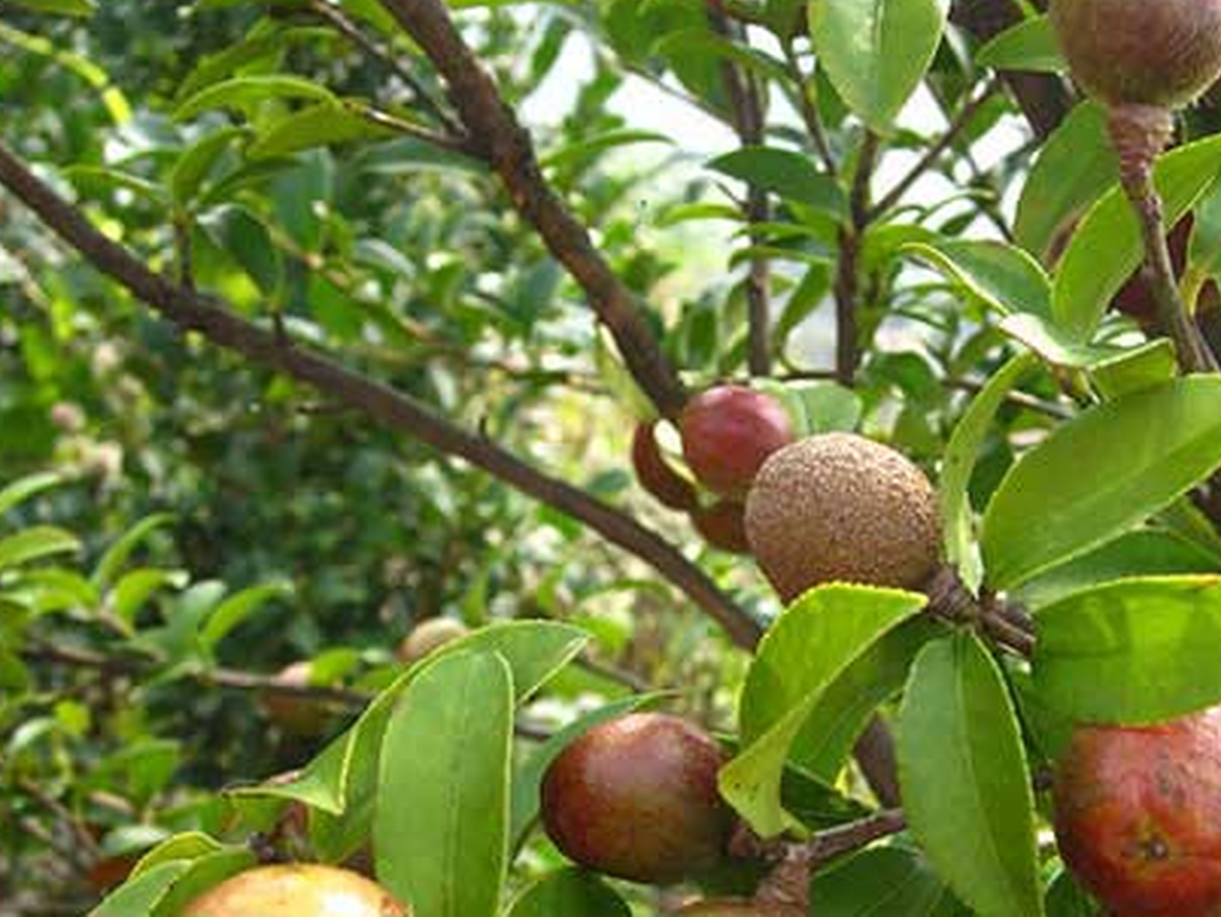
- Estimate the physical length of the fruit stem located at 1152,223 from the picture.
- 1.6 in
